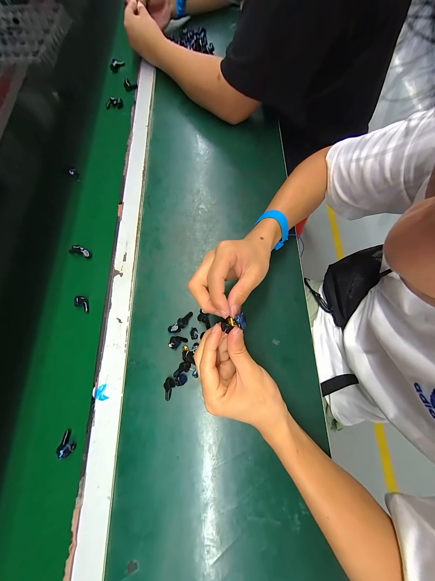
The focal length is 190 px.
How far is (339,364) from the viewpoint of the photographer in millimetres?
409

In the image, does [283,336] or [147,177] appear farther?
[147,177]

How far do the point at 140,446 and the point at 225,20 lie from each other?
1.05m

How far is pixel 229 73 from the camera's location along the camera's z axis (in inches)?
14.35

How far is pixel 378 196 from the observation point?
0.938 ft

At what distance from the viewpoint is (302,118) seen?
508mm

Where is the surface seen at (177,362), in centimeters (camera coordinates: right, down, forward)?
(-6.4, 11.4, 30.3)

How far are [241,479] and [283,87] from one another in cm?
71.4

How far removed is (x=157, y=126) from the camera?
1.448 ft

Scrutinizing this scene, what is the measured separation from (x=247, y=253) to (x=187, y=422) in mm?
253

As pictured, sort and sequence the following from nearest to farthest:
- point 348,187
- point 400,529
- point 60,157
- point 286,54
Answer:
1. point 400,529
2. point 348,187
3. point 286,54
4. point 60,157

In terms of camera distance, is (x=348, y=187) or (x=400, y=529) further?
(x=348, y=187)

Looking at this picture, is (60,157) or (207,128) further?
(60,157)

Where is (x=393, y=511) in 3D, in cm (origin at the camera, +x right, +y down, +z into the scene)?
(19.7, 24.7, 21.5)

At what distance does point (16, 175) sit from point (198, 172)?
997 mm

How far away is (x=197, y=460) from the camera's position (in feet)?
0.88

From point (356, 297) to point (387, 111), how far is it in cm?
51.2

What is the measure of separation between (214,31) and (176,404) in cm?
88.5

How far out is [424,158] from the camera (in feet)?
0.69

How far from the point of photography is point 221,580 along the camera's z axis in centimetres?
23.2

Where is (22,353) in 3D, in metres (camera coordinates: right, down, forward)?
(-1.108, 0.359, 1.094)

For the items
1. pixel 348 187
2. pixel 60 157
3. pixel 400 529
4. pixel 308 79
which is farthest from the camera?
pixel 60 157

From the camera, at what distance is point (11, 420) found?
99.1 centimetres
